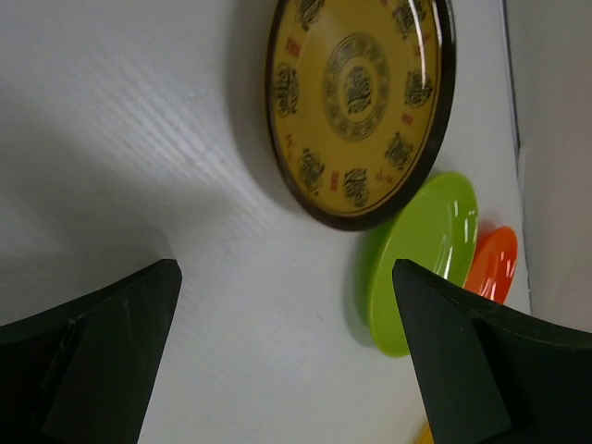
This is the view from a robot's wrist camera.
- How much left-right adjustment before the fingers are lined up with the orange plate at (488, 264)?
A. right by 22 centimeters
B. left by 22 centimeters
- A
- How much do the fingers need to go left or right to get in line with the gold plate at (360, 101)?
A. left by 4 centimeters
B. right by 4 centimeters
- B
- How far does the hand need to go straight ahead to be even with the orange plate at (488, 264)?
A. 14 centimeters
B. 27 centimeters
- A
